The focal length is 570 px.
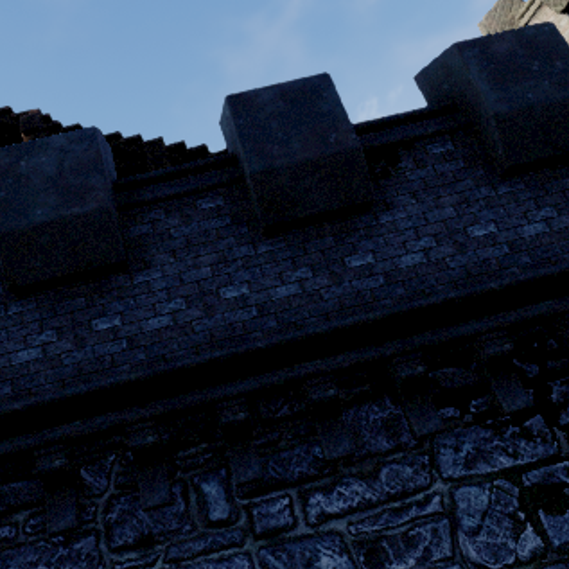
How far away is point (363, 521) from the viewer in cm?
637

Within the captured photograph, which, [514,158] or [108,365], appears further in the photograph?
[514,158]

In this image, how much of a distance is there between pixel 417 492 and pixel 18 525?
4250 millimetres

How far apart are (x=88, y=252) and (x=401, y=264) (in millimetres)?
3593

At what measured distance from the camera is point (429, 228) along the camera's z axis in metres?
7.05

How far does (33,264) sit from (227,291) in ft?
7.31

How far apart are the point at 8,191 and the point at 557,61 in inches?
270

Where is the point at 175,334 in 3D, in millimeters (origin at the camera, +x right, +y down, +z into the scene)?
(-1257, 542, 6396)

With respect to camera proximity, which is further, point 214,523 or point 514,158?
point 514,158

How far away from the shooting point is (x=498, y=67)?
7314 millimetres

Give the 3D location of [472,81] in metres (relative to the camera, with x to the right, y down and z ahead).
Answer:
(2.28, -2.53, 7.26)

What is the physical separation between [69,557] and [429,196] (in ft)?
18.8

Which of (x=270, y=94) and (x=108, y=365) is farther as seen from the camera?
(x=270, y=94)

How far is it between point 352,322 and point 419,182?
205 centimetres

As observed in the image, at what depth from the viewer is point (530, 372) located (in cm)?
705

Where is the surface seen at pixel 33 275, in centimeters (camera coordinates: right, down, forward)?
(-286, -11, 620)

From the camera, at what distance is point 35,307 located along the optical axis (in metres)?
6.38

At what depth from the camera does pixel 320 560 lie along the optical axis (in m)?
6.21

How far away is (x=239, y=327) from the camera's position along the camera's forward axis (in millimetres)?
6474

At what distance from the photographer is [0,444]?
19.5 feet

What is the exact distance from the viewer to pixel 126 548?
609cm
